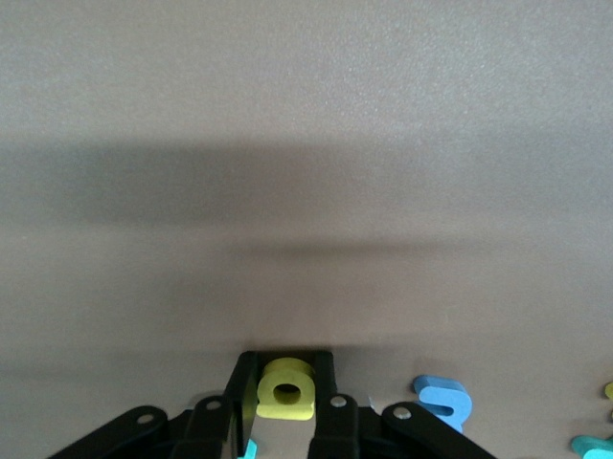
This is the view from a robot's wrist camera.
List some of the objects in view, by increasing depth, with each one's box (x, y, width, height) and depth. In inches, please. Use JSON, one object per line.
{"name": "teal foam piece", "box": [413, 375, 59, 58], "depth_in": 6.1}
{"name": "small yellow foam piece", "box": [257, 358, 58, 63], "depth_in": 6.1}

